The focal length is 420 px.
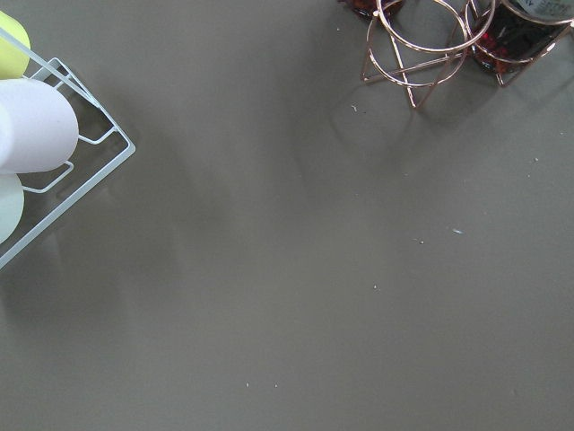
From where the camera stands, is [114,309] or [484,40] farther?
[114,309]

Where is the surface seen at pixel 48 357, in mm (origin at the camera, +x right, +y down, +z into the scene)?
(-233, 137, 407)

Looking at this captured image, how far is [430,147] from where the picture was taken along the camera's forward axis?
1.342ft

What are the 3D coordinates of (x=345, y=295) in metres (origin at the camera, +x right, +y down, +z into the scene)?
(0.055, 0.074, 0.396)

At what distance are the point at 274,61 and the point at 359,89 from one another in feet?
0.300

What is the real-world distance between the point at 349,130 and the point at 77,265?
0.994 feet

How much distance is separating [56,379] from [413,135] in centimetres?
42.2

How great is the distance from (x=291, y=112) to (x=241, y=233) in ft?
0.434

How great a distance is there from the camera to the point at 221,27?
17.27 inches

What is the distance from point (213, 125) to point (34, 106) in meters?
0.165

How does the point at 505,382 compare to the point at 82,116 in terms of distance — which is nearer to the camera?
the point at 505,382

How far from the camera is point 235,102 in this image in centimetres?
42.7

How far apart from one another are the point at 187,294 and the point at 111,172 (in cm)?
14.8

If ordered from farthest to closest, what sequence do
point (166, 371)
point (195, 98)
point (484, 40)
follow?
point (195, 98), point (166, 371), point (484, 40)

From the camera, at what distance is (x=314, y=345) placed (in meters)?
0.392

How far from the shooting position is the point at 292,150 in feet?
1.370

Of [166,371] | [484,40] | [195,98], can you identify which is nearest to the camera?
[484,40]

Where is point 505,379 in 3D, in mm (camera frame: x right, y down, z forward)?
(198, 146, 378)

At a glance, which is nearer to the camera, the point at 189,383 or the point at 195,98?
the point at 189,383

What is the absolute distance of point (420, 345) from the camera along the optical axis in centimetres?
38.6

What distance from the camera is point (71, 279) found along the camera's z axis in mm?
415

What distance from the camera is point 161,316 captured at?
15.94 inches

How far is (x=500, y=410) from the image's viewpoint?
37.5 cm
